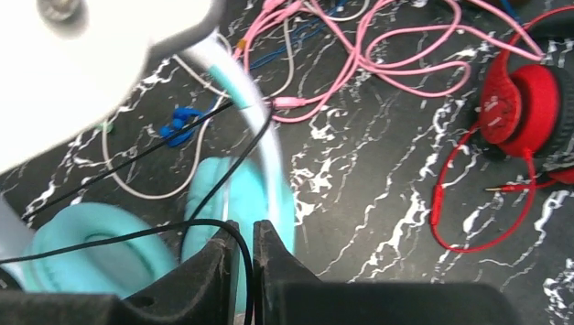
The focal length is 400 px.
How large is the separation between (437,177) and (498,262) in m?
0.106

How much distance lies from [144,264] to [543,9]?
1.623 feet

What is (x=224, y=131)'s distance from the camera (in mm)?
435

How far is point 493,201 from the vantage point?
424 millimetres

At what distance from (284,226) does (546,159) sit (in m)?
0.366

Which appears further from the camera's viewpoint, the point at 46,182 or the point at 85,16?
the point at 46,182

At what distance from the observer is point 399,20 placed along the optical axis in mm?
459

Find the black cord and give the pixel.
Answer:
[102, 242]

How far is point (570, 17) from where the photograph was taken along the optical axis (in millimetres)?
424

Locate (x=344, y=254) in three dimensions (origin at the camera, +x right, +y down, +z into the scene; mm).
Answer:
(60, 95, 413)

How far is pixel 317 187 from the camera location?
0.425 meters

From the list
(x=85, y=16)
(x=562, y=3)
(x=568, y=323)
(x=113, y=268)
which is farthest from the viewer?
(x=562, y=3)

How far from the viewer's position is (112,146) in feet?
1.413

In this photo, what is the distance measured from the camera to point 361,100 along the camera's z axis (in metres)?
0.443

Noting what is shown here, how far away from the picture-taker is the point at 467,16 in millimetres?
461

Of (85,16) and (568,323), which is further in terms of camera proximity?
(568,323)

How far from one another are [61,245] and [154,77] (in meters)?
0.281

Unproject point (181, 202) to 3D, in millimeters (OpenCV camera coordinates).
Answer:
(-113, 43, 420)
